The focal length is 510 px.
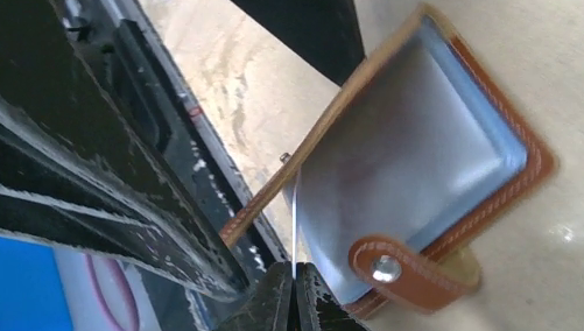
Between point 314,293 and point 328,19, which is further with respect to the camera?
point 328,19

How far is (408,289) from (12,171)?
11.9cm

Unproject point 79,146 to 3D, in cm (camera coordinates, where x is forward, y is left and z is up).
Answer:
(8.7, 3.6, 0.3)

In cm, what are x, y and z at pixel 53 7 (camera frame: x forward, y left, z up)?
(7.9, 3.7, 2.4)

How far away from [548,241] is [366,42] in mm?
106

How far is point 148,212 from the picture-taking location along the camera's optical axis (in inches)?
4.14

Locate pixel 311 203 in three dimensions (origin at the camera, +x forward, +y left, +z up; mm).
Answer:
(221, -9, -17)

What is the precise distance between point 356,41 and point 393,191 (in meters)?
0.057

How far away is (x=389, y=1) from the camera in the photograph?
0.201m

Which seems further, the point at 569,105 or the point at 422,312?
the point at 422,312

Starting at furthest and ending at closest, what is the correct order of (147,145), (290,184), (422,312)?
(290,184)
(422,312)
(147,145)

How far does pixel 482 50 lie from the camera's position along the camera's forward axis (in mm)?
170

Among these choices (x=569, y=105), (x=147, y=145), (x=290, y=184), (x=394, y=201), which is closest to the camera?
(x=147, y=145)

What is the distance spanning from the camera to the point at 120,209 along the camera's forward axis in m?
0.112

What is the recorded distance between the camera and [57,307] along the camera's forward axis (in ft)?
1.526

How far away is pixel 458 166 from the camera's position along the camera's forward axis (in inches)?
6.73

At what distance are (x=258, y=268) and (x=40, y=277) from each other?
1.057 feet

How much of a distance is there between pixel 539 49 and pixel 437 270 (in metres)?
0.076

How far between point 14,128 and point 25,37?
0.56 inches

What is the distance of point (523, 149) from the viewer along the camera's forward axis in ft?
0.505

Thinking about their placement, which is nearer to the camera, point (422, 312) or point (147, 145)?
point (147, 145)

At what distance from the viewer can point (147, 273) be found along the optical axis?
344 mm

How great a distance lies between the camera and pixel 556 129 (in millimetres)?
150
